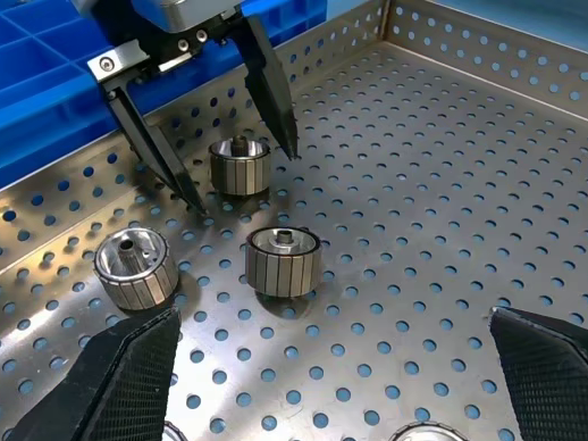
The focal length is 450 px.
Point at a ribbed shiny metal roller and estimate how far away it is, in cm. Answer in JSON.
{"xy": [134, 264], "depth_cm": 20.3}
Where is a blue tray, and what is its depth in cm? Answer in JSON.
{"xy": [6, 119], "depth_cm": 21.2}
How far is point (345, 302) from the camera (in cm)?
21.9
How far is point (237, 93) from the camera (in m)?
0.293
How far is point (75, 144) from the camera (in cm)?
24.5
